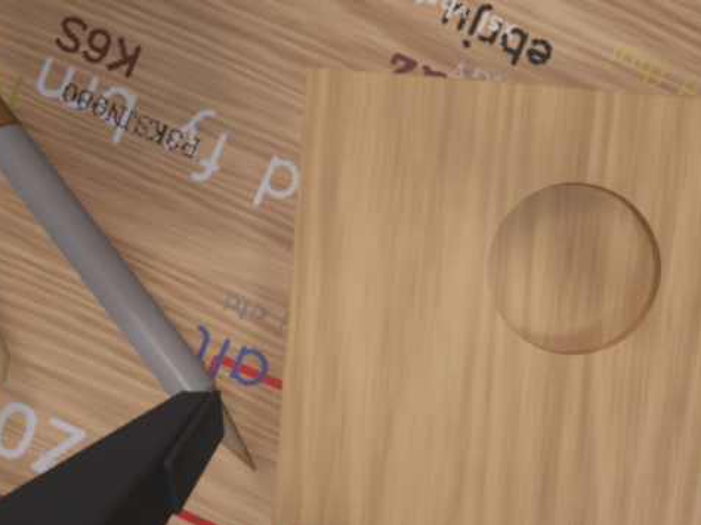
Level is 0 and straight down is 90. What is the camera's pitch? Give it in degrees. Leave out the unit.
82
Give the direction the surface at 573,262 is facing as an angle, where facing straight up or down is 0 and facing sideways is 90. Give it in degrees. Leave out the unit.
0
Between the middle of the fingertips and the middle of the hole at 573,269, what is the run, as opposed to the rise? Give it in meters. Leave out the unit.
0.038
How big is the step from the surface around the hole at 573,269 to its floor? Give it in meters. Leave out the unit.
0.005
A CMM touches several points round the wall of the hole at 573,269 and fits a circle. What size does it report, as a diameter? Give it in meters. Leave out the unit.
0.041
